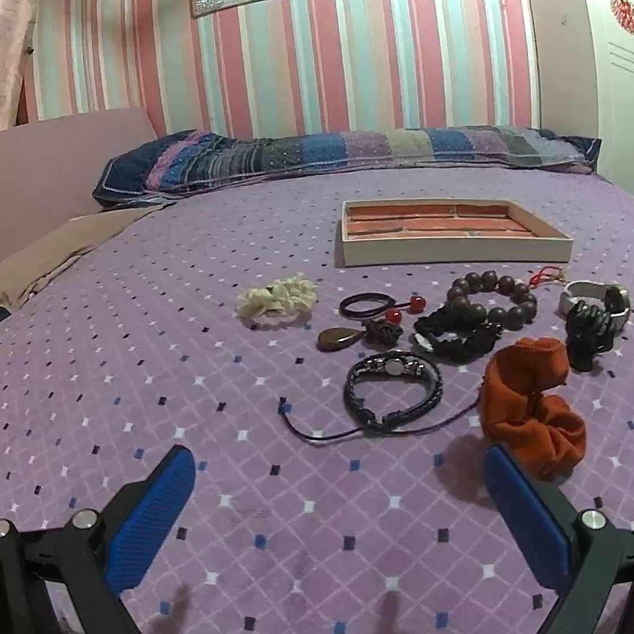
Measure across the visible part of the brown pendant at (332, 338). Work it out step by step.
True size ≈ 4.1 cm
Edges: (316, 341), (363, 335)
Apparent size = √((363 − 316)² + (341 − 335)²) = 47 px
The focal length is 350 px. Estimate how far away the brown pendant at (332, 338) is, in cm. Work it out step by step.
Depth = focal length × true size / apparent size = 350 × 4.1 / 47 = 30.5 cm
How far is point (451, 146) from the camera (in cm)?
113.9
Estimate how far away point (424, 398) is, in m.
0.239
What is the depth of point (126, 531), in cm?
6.3
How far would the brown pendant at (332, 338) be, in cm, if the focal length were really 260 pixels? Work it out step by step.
Depth = focal length × true size / apparent size = 260 × 4.1 / 47 = 22.7 cm
